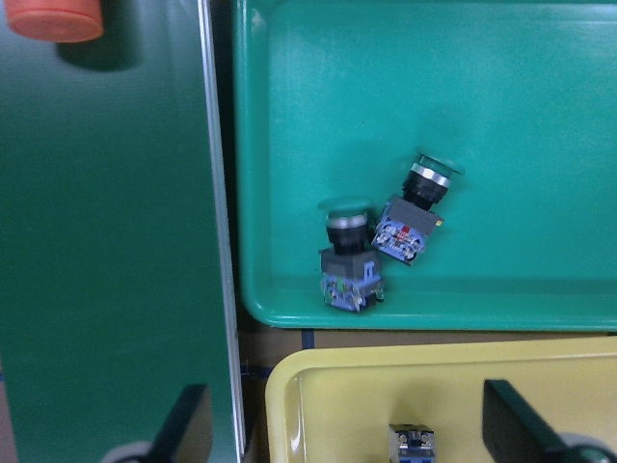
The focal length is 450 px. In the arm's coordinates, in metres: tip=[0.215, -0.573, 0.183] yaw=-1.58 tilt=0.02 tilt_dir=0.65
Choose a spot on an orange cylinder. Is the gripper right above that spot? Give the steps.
Orange cylinder: at (41, 19)
Where the gripper would land: (331, 291)
Offset right in the image ≈ -0.145 m
Offset up in the image ≈ 0.162 m
Image right, in the arm's axes = (cos(yaw), sin(yaw)) = (cos(-1.58), sin(-1.58)) = (-0.009, -1.000)
Image up, in the arm's axes = (-sin(yaw), cos(yaw)) = (1.000, -0.009)
Move = offset right × image right + offset up × image up = -0.145 × (-0.009, -1.000) + 0.162 × (1.000, -0.009) = (0.163, 0.144) m
Target = tip + move = (0.215, -0.573) + (0.163, 0.144) = (0.378, -0.429) m
Distance to move = √(0.163² + 0.144²) = 0.217 m
Lined up (within 0.02 m)? 0.217 ≥ 0.02, so no
